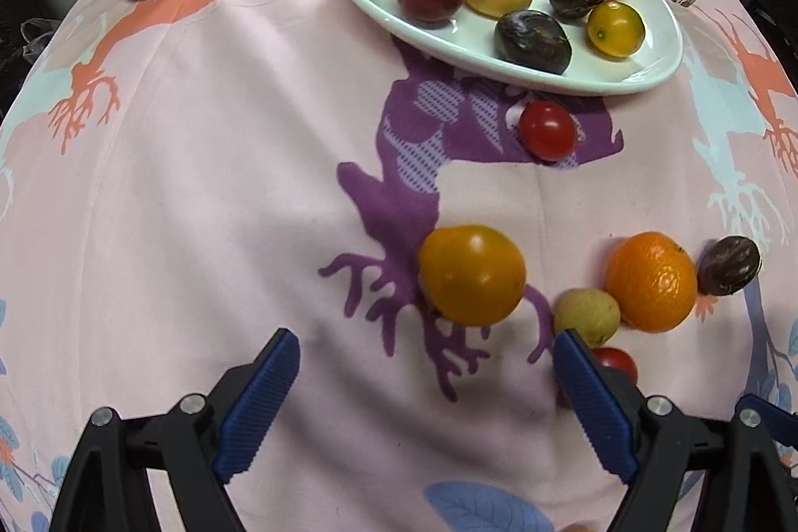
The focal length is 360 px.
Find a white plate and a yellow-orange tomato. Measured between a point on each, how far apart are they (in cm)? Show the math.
White plate: at (465, 34), depth ~ 18.9 cm
Yellow-orange tomato: at (471, 270), depth ~ 12.3 cm
Gap in the image plane ~ 13.2 cm
Depth gap = 18.9 - 12.3 = 6.6 cm
Straight-line distance = sqrt(gap in the image plane**2 + depth gap**2) = sqrt(13.2**2 + 6.6**2) = 14.8 cm
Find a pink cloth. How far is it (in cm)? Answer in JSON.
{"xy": [222, 159], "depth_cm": 15.8}
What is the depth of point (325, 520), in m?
0.114
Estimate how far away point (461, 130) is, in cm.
17.3
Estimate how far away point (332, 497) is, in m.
0.119
